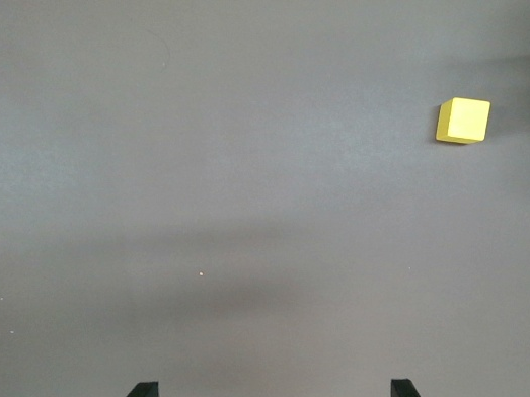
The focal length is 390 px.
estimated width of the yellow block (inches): 2.5
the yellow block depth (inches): 19.9
